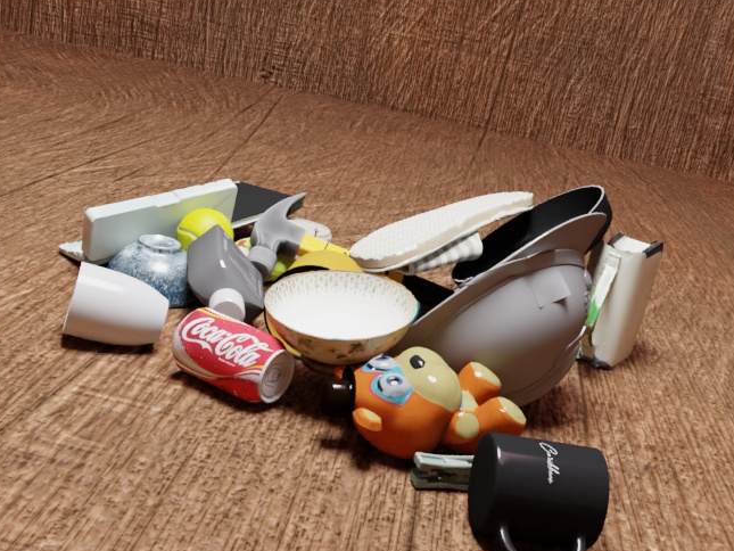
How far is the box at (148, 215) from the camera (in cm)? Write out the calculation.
Endpoints: (61, 249), (235, 183)
Actual size: about 22.4 cm
Apparent size = sqrt((235 - 61)^2 + (249 - 183)^2) = 186 px
Focal length: about 1040 px
Distance = focal length * actual size / apparent size = 1040 * 22.4 / 186 = 125.2 cm
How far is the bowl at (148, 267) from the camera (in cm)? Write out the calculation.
Endpoints: (118, 252), (194, 302)
Actual size: about 10.3 cm
Apparent size = sqrt((194 - 118)^2 + (302 - 252)^2) = 91 px
Distance = focal length * actual size / apparent size = 1040 * 10.3 / 91 = 117.7 cm
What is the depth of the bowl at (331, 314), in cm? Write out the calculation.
Endpoints: (265, 319), (419, 308)
Actual size: about 14.5 cm
Apparent size = sqrt((419 - 265)^2 + (319 - 308)^2) = 154 px
Distance = focal length * actual size / apparent size = 1040 * 14.5 / 154 = 97.9 cm
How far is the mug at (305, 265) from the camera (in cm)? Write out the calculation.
Endpoints: (341, 247), (278, 340)
Actual size: about 11.9 cm
Apparent size = sqrt((341 - 278)^2 + (340 - 247)^2) = 112 px
Distance = focal length * actual size / apparent size = 1040 * 11.9 / 112 = 110.5 cm
